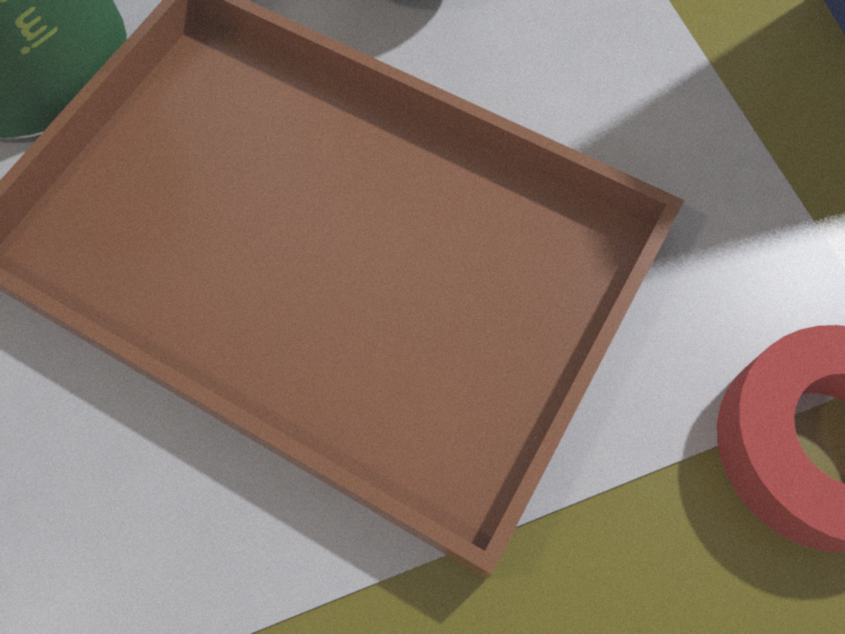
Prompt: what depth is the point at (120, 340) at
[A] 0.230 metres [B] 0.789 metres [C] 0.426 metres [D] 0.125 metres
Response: [A] 0.230 metres

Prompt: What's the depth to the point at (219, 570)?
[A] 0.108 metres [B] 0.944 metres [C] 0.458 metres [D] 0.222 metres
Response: [D] 0.222 metres

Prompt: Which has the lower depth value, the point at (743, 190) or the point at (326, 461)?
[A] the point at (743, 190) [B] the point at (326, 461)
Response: [B] the point at (326, 461)

